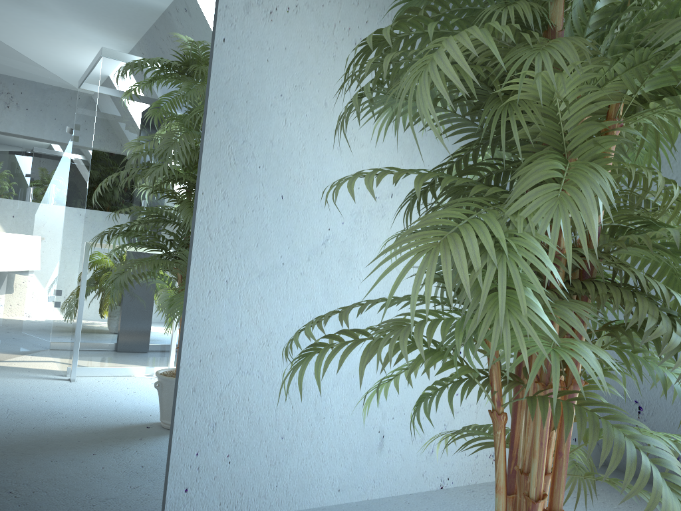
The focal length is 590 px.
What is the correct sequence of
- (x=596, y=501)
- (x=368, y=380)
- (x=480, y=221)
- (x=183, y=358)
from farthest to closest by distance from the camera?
(x=596, y=501)
(x=368, y=380)
(x=183, y=358)
(x=480, y=221)

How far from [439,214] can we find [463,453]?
74.5 inches

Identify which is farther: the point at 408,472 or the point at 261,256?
the point at 408,472

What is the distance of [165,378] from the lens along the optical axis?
1.82 m

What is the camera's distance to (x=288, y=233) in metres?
2.01

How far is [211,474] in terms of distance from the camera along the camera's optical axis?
6.22 ft

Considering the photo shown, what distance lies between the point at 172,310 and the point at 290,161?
2.06 ft

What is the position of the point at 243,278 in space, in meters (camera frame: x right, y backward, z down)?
(-0.32, -1.93, 0.08)

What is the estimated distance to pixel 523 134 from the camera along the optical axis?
1.03 m

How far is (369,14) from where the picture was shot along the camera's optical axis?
2151 mm

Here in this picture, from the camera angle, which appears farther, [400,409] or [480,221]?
[400,409]

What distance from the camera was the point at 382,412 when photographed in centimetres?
224

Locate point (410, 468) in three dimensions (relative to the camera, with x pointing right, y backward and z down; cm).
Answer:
(28, -233, 84)

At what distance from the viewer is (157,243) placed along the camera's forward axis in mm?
1797

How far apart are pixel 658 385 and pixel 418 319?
1.04 meters

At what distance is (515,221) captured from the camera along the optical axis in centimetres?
85

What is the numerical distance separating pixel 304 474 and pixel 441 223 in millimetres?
1515

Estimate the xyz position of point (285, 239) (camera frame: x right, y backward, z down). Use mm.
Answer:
(-187, -2007, -53)

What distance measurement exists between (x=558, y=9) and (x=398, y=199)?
45.7 inches

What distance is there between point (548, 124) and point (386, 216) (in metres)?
1.24

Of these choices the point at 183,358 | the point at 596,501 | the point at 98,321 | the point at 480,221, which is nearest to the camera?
the point at 480,221

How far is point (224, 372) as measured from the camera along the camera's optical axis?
1906 millimetres

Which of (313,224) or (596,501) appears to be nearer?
(313,224)
